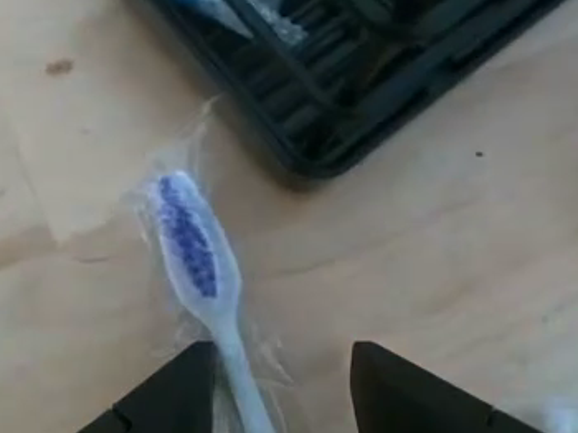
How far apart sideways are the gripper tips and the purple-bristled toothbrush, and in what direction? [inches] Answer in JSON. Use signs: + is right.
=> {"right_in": -0.7}
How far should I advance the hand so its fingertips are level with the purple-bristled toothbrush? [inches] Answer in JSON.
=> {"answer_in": 0.3}
